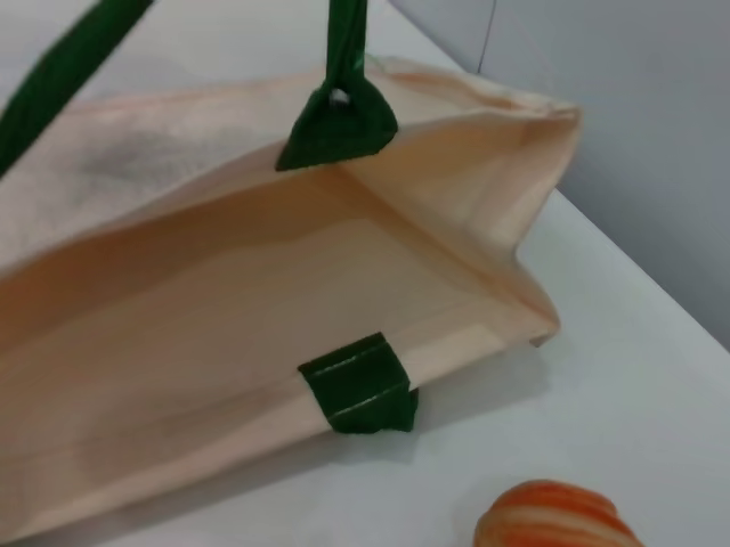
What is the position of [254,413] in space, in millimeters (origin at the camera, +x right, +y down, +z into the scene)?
(-47, 55, 275)

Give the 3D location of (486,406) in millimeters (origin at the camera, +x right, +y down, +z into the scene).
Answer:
(48, 55, 290)

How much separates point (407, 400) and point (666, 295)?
0.152m

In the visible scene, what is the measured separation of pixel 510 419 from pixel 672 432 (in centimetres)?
6.8

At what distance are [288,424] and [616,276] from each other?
7.33 inches

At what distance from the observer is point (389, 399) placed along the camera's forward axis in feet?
0.926

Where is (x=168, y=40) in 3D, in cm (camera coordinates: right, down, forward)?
(-14.3, -16.5, 48.9)

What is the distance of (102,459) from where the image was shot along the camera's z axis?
25.7cm

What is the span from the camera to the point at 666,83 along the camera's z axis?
385mm

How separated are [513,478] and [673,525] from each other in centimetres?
6.0

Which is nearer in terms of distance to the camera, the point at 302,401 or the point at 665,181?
the point at 302,401

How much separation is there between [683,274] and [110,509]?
0.325m

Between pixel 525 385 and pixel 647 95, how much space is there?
8.00 inches

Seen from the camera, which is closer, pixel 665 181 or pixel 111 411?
pixel 111 411

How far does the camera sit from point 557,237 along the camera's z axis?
1.214 ft

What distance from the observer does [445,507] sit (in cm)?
25.6

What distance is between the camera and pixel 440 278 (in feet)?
1.092

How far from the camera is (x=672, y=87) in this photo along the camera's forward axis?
1.255ft

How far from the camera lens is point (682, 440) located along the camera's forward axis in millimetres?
287

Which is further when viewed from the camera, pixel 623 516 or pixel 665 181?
pixel 665 181

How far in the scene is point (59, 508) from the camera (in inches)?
9.56
